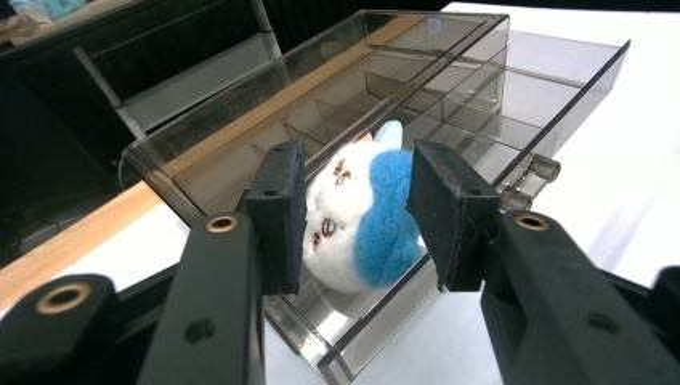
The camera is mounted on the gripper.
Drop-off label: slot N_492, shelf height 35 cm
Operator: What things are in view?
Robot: There is a soft toy, a clear tinted container with compartments, a pale table, a wooden strip and a black gripper.
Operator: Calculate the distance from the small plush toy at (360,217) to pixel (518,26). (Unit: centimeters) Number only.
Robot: 45.7
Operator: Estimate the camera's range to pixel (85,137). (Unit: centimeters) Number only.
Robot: 134.4
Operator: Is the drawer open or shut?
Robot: The drawer is pulled open.
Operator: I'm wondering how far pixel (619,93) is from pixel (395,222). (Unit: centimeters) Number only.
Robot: 31.0
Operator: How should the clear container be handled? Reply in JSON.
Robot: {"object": "clear container", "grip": "gentle", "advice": "Avoid pressing hard on the thin plastic walls, and keep it level."}
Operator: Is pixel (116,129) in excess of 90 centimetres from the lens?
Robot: Yes.
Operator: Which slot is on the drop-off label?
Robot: The drop-off label gives slot N_492.
